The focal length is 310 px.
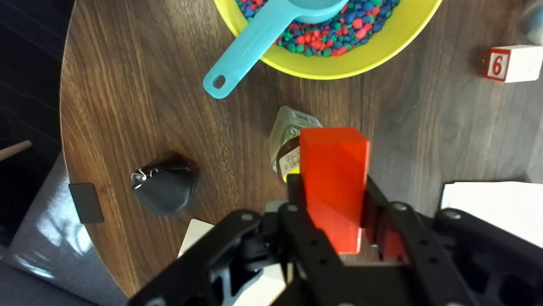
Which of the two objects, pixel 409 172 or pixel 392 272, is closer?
pixel 392 272

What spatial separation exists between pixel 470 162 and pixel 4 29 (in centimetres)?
156.1

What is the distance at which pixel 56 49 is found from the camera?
1217 mm

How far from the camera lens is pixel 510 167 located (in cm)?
36.4

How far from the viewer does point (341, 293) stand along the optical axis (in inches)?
2.94

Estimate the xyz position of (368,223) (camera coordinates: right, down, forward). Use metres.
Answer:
(0.044, 0.032, 0.145)

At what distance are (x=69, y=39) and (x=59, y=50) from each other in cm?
117.2

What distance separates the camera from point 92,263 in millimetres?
1134

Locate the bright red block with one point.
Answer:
(335, 170)

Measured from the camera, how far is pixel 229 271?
0.342 feet

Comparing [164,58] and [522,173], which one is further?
[522,173]

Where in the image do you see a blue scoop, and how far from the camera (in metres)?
(242, 55), 0.222 metres

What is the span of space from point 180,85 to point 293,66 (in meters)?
0.127

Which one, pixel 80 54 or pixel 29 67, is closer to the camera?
pixel 80 54

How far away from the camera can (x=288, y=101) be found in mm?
322

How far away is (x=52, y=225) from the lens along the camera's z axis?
1.077 m

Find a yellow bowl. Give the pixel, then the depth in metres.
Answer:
[331, 69], 0.245 metres

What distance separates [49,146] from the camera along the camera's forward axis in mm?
1375

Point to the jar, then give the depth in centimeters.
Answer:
[279, 131], 27.1 centimeters

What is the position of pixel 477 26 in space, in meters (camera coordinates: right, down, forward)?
(0.198, -0.125, 0.303)

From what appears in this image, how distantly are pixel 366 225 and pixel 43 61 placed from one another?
58.95 inches
